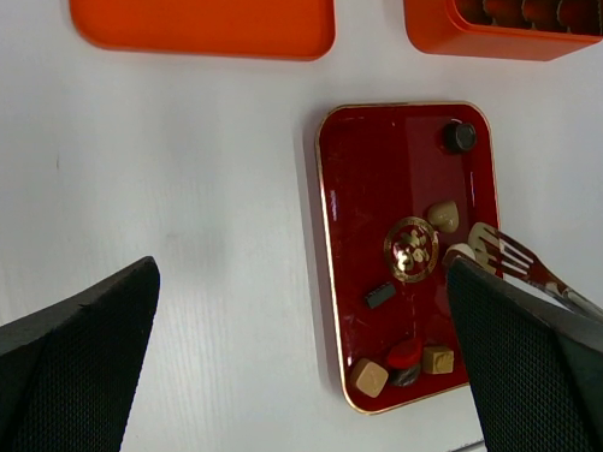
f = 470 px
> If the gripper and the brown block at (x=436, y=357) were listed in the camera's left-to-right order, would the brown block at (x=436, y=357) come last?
Yes
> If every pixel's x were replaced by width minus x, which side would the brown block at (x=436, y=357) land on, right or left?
Left
